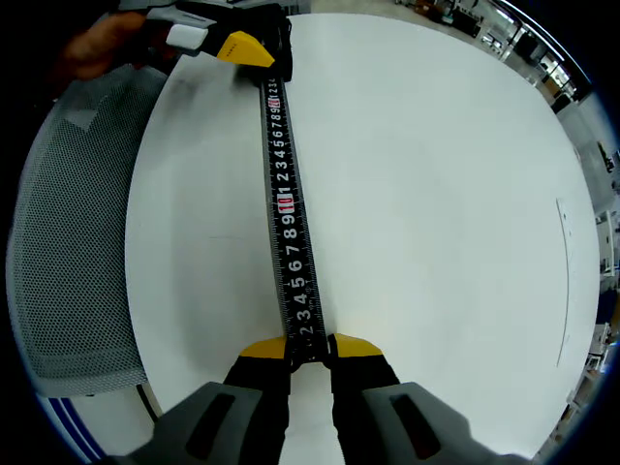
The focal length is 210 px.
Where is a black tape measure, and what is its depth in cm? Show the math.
Position in the image: (292, 247)
Edge pixels: (270, 226), (306, 220)
Size in pixels = √((306 − 270)² + (226 − 220)²) = 36 px
Real size ≈ 2.2 cm
Distance from the camera = focal length × real size ÷ size in pixels = 210 × 2.2 ÷ 36 = 12.8 cm
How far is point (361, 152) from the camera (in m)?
0.147
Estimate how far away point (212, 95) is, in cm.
16.6
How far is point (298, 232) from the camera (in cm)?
12.1
